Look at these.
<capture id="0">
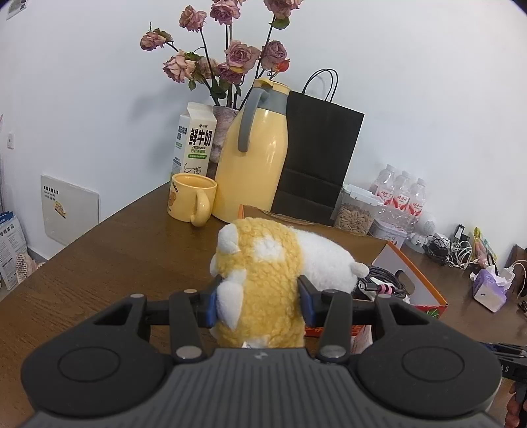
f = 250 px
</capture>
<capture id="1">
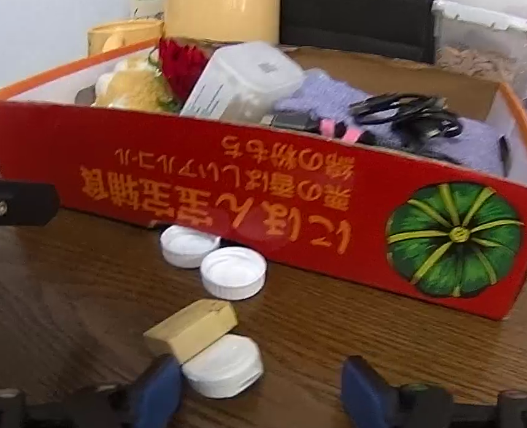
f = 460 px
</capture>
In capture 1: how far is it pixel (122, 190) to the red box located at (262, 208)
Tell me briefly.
About 3.2 inches apart.

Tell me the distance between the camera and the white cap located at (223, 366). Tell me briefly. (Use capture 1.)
6.1 inches from the camera.

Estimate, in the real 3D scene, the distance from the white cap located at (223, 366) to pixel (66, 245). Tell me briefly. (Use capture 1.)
Around 5.2 inches, point to point.

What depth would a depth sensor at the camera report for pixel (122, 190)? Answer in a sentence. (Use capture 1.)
That's 9.4 inches.

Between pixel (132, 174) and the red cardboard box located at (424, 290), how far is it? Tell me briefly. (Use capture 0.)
Roughly 35.2 inches.

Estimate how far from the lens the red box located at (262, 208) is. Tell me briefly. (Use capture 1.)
Roughly 8.3 inches from the viewpoint.

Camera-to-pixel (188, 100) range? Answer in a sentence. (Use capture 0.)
I'd say 26.5 inches.

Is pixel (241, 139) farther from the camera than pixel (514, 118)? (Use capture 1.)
No.

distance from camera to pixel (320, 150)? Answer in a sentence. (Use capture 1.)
Pixel (320, 150) sits about 7.3 inches away.

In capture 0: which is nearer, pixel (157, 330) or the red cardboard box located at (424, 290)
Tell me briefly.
Going with pixel (157, 330).

